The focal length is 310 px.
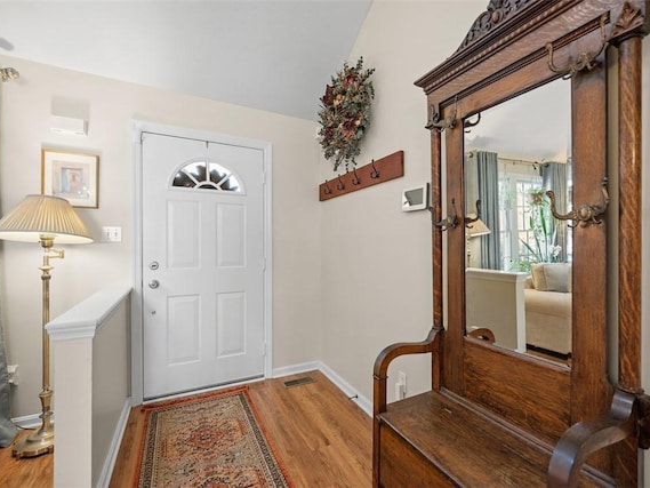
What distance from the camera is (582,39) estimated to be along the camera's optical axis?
803 mm

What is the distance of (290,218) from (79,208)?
1.53 meters

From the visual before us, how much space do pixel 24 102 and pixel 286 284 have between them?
2.19m

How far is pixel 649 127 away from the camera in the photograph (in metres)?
0.77

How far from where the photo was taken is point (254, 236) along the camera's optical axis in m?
2.76

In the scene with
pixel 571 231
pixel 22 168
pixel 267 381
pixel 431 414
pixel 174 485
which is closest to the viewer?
pixel 571 231

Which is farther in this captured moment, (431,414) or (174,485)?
(174,485)

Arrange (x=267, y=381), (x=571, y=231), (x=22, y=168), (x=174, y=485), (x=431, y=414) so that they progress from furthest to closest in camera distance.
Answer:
(x=267, y=381), (x=22, y=168), (x=174, y=485), (x=431, y=414), (x=571, y=231)

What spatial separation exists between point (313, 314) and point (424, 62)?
221 cm

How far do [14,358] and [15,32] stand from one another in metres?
2.04

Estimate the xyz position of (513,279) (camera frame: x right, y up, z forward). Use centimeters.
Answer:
(68, -13, 107)

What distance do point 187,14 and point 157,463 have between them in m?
2.70

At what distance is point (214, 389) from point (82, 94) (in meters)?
2.40

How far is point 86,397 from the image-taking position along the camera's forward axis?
1.30 m

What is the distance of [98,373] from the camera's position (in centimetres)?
147

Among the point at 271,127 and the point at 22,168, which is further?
the point at 271,127

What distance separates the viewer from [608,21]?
2.41 ft

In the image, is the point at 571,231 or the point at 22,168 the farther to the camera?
the point at 22,168

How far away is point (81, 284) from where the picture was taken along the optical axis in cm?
223

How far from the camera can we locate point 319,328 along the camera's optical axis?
297cm

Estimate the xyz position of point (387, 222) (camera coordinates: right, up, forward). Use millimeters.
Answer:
(403, 137, 1941)

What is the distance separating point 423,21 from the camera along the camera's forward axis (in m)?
1.64

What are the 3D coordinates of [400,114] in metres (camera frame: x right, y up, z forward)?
(0.46, 0.77, 1.83)
